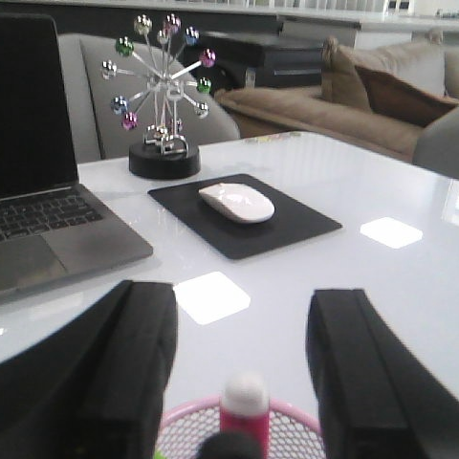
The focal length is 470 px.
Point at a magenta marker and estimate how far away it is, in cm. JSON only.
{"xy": [245, 401], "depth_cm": 18.8}
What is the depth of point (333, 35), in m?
2.267
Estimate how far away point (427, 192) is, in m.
0.695
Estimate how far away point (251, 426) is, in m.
0.187
